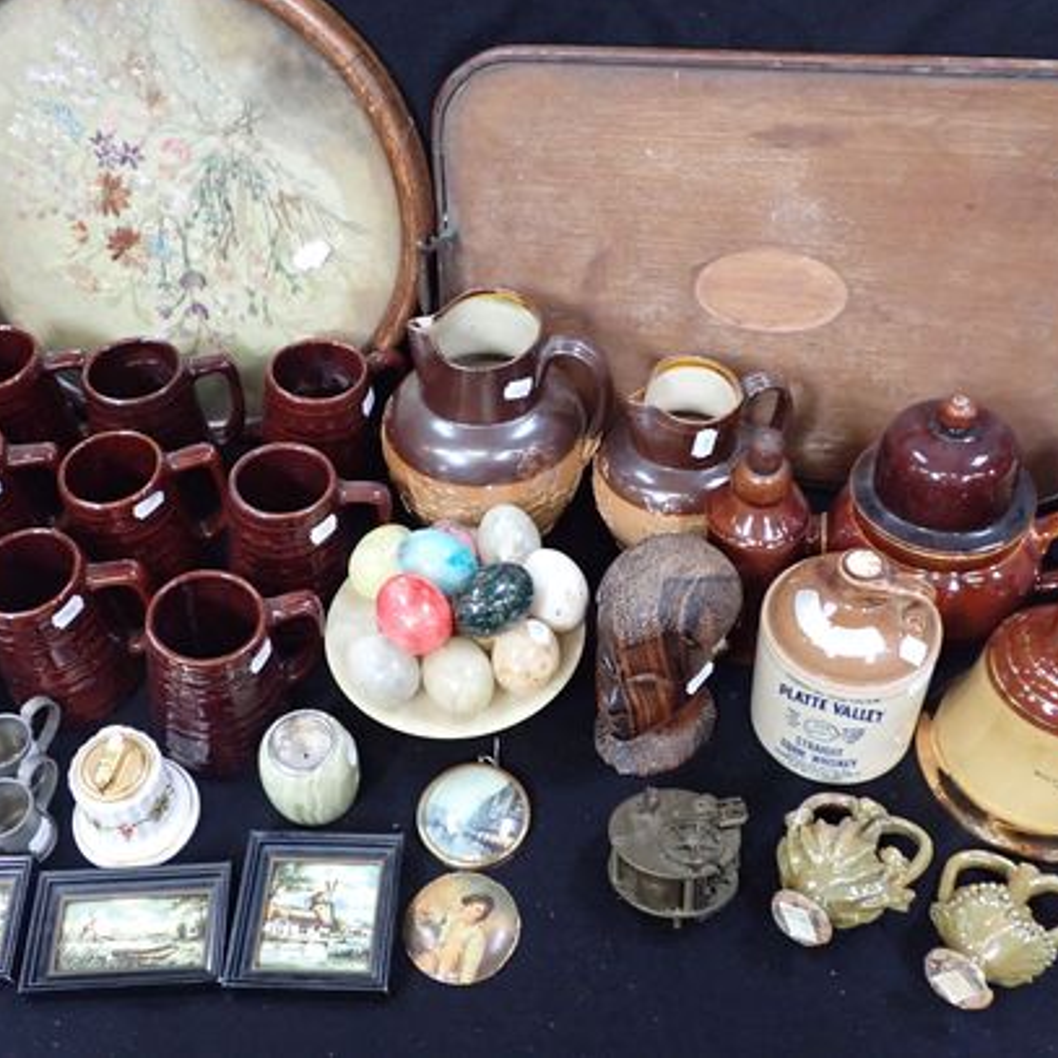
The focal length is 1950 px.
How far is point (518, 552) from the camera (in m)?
1.386
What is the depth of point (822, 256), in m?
1.408
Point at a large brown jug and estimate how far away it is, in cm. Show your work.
Pixel: (492, 412)
Endpoints: (435, 521), (541, 318)
Size in the image = sqrt((541 - 435)^2 + (521 - 318)^2) = 229 px
Real size: about 16.9 cm
Distance from the camera = focal length * real size / size in the image = 1950 * 16.9 / 229 = 143.9 cm
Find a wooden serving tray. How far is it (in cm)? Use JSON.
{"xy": [830, 224], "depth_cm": 138.9}
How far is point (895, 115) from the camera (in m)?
1.330
